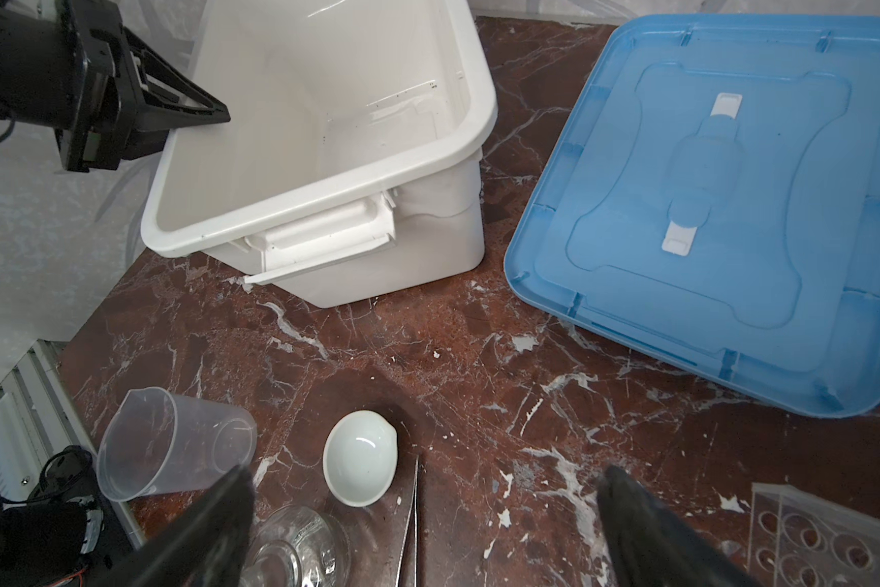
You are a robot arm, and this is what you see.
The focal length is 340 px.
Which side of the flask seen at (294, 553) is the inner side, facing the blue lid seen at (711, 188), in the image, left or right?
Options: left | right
right
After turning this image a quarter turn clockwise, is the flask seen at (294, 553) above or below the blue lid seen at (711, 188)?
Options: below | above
above
